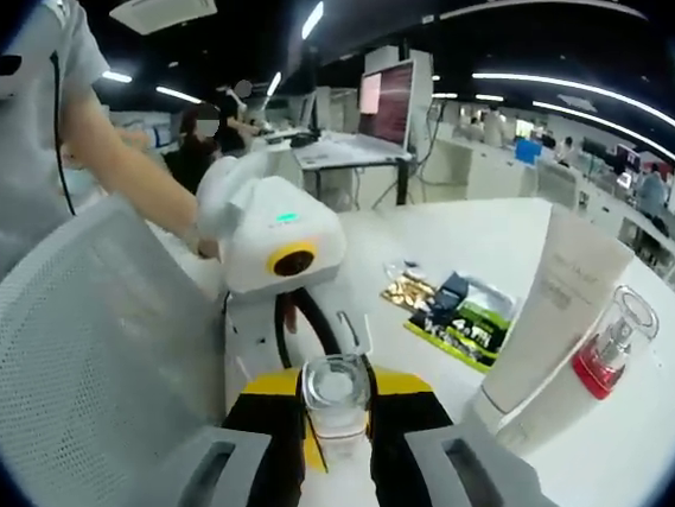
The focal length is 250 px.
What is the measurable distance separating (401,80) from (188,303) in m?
0.634

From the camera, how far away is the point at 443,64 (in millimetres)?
3530

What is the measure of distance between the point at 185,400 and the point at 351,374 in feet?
0.608

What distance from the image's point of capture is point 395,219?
561 mm

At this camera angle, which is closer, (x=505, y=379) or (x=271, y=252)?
(x=271, y=252)

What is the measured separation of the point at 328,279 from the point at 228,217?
81 mm

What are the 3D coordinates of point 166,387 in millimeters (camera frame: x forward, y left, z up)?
(166, 157, -121)

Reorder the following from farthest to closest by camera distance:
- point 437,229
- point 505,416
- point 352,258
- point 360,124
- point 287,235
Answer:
point 360,124 > point 437,229 > point 352,258 > point 505,416 > point 287,235

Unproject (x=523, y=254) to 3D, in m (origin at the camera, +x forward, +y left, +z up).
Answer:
(0.416, -0.384, 0.000)

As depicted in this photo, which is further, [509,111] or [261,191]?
[509,111]

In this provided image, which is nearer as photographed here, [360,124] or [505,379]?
[505,379]

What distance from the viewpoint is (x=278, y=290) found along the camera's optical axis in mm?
158

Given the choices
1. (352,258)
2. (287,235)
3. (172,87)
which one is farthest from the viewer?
(172,87)

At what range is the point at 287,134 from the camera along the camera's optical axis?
4.641 ft

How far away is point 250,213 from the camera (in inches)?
4.81

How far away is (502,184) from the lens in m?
2.147

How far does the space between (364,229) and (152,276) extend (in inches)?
15.62

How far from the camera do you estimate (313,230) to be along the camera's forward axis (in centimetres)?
12.5

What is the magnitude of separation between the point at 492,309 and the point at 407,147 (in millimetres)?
420

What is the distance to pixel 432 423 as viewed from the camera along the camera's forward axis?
0.061 meters

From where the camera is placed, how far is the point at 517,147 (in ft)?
6.467

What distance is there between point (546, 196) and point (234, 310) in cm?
213.6

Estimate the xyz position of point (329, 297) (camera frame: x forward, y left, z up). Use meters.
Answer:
(0.177, 0.006, -0.031)
